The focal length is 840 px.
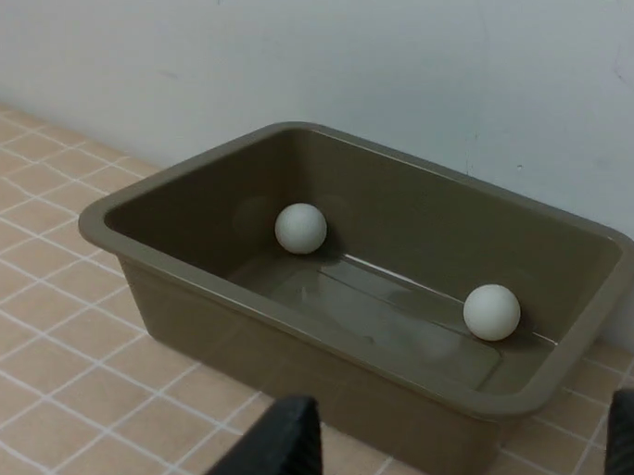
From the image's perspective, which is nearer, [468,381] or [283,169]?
[468,381]

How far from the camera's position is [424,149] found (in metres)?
0.635

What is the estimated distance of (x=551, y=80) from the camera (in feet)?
1.810

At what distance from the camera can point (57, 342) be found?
0.565 metres

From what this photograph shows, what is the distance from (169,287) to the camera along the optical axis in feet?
1.669

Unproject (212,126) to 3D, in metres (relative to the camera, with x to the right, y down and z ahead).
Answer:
(-0.089, -0.096, 0.749)

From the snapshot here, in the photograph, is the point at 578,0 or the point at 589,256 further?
the point at 589,256

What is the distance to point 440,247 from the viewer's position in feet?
2.052

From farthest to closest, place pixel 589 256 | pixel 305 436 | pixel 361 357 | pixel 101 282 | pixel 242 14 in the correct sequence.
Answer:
pixel 242 14 > pixel 101 282 > pixel 589 256 > pixel 361 357 > pixel 305 436

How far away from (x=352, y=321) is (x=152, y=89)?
0.310 m

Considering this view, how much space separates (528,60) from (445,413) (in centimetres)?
25.8

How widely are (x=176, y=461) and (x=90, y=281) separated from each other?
18.7 centimetres

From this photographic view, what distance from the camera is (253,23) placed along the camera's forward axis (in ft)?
2.217

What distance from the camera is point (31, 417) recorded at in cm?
50.4

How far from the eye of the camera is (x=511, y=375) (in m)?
0.556

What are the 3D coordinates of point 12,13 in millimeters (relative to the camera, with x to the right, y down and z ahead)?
(-279, -209, 835)

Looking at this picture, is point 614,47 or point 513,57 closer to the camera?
point 614,47

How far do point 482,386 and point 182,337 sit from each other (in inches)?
7.65

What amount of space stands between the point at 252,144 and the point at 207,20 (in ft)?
0.436

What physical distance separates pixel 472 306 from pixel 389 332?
0.061 metres

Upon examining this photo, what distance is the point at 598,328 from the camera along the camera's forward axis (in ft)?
1.522

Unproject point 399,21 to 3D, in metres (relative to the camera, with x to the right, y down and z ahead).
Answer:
(0.058, -0.155, 0.601)

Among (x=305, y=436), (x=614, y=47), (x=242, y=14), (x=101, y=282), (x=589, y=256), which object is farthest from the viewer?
(x=242, y=14)
